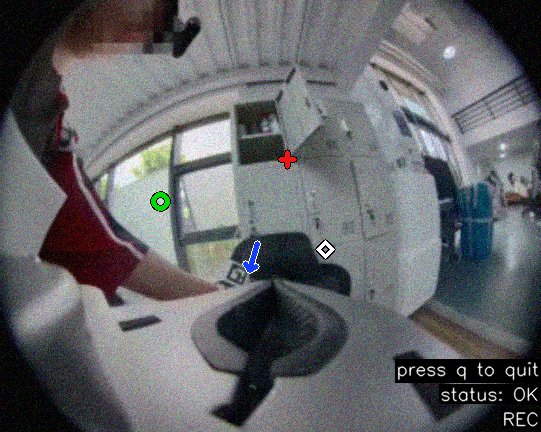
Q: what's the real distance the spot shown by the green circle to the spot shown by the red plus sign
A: 168.4 centimetres
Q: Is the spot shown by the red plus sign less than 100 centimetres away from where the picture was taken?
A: Yep
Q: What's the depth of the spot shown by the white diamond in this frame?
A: 59.7 centimetres
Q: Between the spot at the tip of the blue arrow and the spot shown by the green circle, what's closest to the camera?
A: The spot at the tip of the blue arrow
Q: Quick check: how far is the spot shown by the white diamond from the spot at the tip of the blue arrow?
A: 41.0 centimetres
